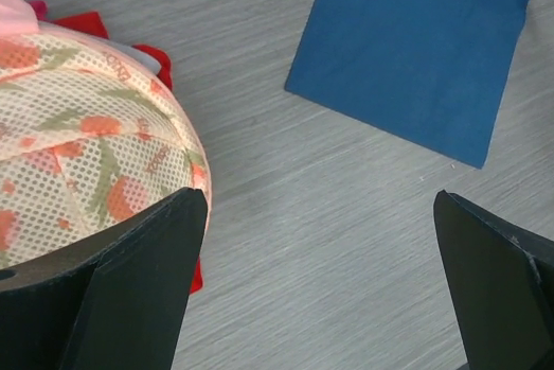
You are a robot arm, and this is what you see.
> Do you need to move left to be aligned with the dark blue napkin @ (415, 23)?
no
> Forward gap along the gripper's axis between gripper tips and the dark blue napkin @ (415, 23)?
0.24m
